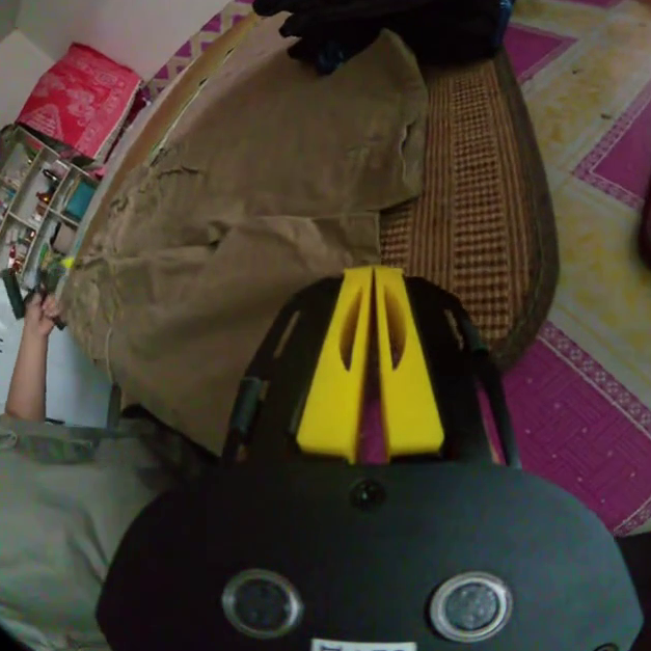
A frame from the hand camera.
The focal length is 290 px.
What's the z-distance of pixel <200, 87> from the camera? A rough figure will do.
about 0.79 metres
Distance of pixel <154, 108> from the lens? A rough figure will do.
about 1.47 metres
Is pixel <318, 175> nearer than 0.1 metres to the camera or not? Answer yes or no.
no
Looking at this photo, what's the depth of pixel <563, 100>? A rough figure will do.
about 0.14 metres
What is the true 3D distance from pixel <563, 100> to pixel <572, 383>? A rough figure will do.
about 0.23 metres
